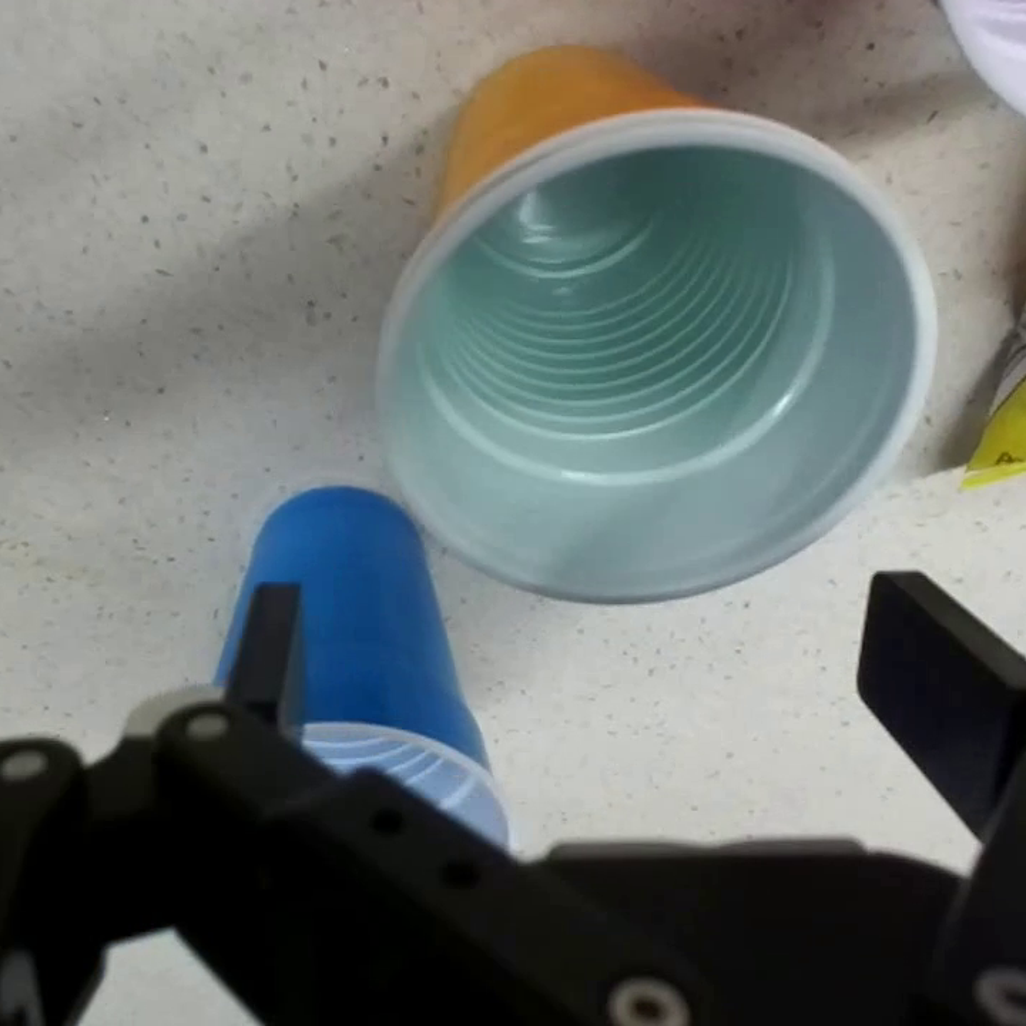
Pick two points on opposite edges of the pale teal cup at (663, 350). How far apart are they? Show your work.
True span: about 9.0 cm
Edge pixels: (436, 537), (862, 189)
Span in the image = sqrt((862 - 436)^2 + (537 - 189)^2) = 550 px
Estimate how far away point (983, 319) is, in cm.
29.6
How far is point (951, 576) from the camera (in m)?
0.352
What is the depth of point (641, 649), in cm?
37.3
